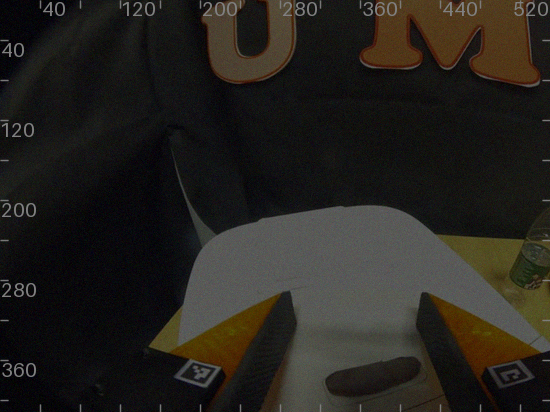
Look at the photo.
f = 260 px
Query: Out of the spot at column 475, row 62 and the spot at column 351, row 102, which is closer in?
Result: the spot at column 475, row 62
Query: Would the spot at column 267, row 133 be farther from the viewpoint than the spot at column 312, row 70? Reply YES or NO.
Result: YES
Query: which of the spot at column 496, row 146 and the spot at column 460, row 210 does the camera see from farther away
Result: the spot at column 460, row 210
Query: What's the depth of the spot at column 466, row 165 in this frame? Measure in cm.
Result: 37.7 cm
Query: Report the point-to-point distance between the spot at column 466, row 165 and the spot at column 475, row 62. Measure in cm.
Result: 23.3 cm
